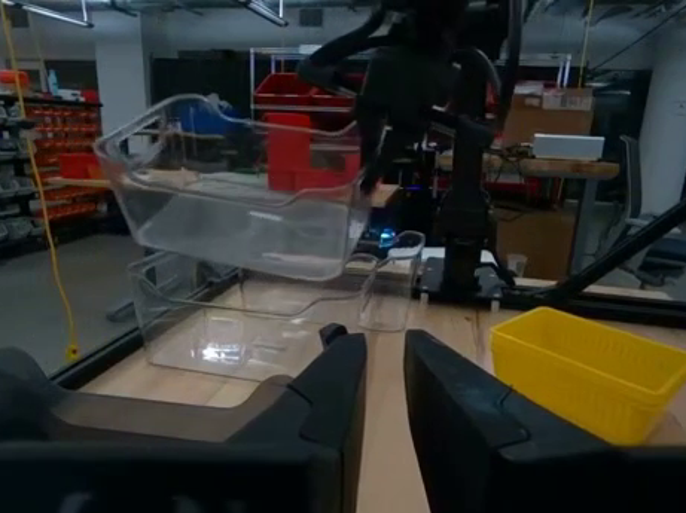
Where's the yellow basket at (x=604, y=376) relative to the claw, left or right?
Right.
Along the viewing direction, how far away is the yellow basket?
Roughly 39.3 centimeters.
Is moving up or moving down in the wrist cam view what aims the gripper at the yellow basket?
Down.
